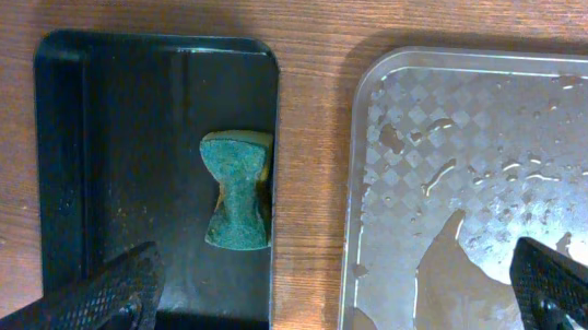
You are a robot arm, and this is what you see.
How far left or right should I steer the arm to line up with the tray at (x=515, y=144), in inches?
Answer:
Around 6 in right.
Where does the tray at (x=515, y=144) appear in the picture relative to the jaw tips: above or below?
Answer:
In the picture, the tray at (x=515, y=144) is above the jaw tips.
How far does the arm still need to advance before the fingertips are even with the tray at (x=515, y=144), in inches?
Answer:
Close to 7 in.
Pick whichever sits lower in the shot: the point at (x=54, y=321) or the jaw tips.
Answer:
In the shot, the point at (x=54, y=321) appears lower than the jaw tips.
